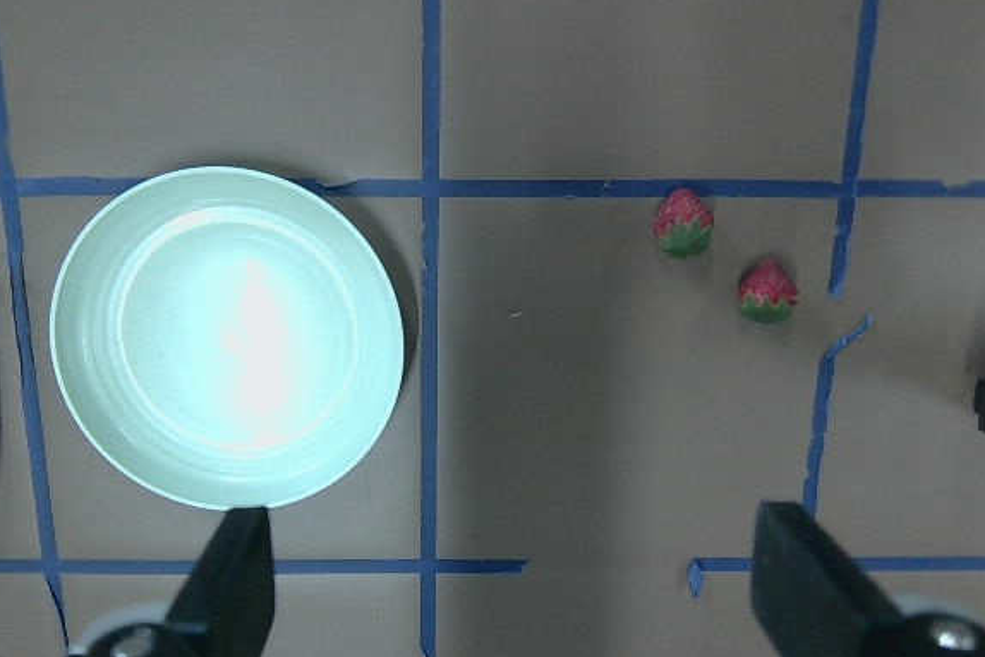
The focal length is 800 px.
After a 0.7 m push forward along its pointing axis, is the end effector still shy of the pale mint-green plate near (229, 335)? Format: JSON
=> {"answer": false}
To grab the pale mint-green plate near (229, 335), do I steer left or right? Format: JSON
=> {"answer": "left"}
